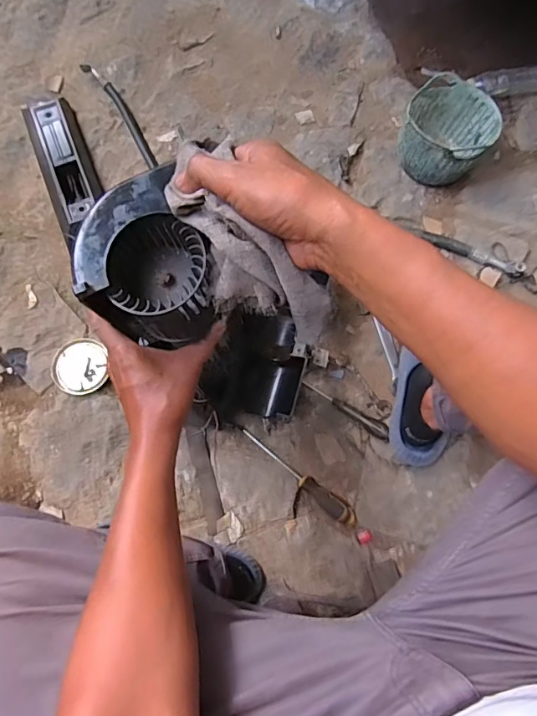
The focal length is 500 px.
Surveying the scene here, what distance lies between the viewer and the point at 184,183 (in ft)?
1.180

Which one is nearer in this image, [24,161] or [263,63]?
[24,161]

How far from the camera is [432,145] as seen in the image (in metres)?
0.963

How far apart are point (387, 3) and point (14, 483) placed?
1303 millimetres

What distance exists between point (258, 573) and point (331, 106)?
0.978 meters

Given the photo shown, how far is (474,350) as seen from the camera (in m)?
0.308

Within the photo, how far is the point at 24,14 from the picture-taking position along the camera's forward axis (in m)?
1.170

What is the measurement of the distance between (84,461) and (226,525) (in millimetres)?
269

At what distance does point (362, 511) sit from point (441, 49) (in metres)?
1.080

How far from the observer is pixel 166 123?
110.2cm

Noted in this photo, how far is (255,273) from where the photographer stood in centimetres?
37.2

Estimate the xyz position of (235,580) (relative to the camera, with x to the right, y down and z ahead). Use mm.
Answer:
(-50, 336, 751)

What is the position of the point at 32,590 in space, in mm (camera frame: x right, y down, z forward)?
(-185, 183, 389)

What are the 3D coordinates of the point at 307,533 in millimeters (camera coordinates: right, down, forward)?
(65, 293, 831)

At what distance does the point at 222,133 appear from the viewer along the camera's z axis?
108.1 cm

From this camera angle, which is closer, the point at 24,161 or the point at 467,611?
the point at 467,611

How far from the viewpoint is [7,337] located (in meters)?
0.936

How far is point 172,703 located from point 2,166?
1.084m

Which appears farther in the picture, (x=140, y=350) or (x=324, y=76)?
(x=324, y=76)

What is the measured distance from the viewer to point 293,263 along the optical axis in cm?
36.6

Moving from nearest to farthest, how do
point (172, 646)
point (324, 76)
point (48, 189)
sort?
point (172, 646)
point (48, 189)
point (324, 76)

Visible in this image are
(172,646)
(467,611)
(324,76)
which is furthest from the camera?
(324,76)

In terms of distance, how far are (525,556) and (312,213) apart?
0.345 m
